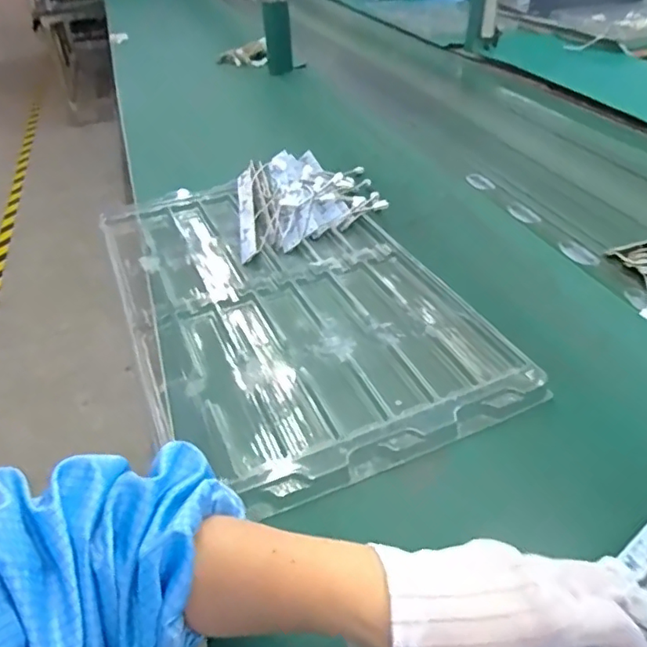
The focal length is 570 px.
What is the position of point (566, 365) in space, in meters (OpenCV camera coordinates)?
(0.228, 0.039, 0.532)

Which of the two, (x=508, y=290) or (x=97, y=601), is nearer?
(x=97, y=601)

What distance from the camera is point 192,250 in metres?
0.687

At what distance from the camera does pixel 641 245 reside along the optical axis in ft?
2.114

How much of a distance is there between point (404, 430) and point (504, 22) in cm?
149.3

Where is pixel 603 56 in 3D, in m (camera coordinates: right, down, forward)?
(0.657, -0.627, 1.333)

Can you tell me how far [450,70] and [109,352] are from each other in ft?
3.740

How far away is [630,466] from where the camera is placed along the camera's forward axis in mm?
464

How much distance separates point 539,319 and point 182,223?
0.452 meters

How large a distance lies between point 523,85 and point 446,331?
0.804 meters

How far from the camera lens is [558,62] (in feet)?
4.352

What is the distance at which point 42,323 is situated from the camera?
1.694 m

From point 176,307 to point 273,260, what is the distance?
5.16 inches

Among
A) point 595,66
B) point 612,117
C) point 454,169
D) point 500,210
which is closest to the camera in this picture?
point 500,210

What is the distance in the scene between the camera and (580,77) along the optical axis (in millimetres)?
1239

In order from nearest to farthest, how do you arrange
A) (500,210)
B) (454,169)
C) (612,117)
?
(500,210) < (454,169) < (612,117)

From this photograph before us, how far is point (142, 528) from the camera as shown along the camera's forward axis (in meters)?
0.288

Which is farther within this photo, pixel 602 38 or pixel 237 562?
pixel 602 38

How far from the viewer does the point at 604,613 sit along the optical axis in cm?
27.5

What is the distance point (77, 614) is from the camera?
0.277m

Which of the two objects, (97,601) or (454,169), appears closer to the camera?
(97,601)

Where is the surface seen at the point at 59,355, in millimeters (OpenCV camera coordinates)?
(-752, 90, 1617)

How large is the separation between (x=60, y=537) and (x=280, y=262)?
42.9 cm
